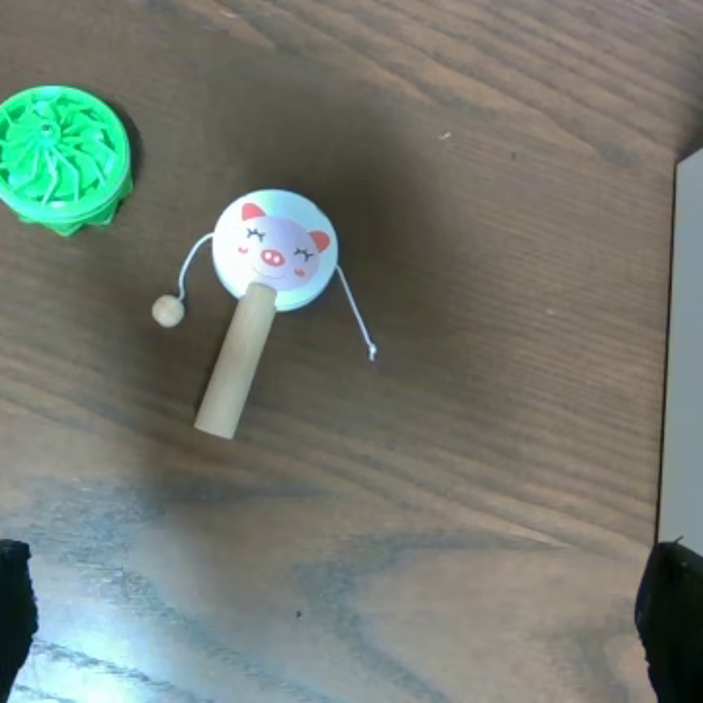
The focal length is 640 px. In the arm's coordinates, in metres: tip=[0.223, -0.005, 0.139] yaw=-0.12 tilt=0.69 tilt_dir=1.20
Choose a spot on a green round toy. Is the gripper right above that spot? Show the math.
Green round toy: at (57, 159)
Going straight down, the gripper lands at: (243, 523)
Gap right in the picture ≈ -0.074 m
Gap up in the picture ≈ 0.127 m
Picture right, in the arm's axes = (cos(yaw), sin(yaw)) = (cos(-0.12), sin(-0.12)) = (0.993, -0.120)
Picture up, in the arm's axes = (-sin(yaw), cos(yaw)) = (0.120, 0.993)
Move = gap right × picture right + gap up × picture up = -0.074 × (0.993, -0.120) + 0.127 × (0.120, 0.993) = (-0.058, 0.135) m
New position = tip + move = (0.223, -0.005) + (-0.058, 0.135) = (0.165, 0.130) m
Distance to move = √((-0.058)² + 0.135²) = 0.147 m
Lined up (within 0.02 m)? 0.147 ≥ 0.02, so no
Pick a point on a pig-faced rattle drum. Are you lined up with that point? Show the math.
Pig-faced rattle drum: at (274, 254)
Going straight down, the gripper lands at: (243, 523)
Gap right in the picture ≈ 0.007 m
Gap up in the picture ≈ 0.103 m
Picture right, in the arm's axes = (cos(yaw), sin(yaw)) = (cos(-0.12), sin(-0.12)) = (0.993, -0.120)
Picture up, in the arm's axes = (-sin(yaw), cos(yaw)) = (0.120, 0.993)
Move = gap right × picture right + gap up × picture up = 0.007 × (0.993, -0.120) + 0.103 × (0.120, 0.993) = (0.019, 0.101) m
New position = tip + move = (0.223, -0.005) + (0.019, 0.101) = (0.242, 0.096) m
Distance to move = √(0.019² + 0.101²) = 0.103 m
Lined up (within 0.02 m)? 0.103 ≥ 0.02, so no
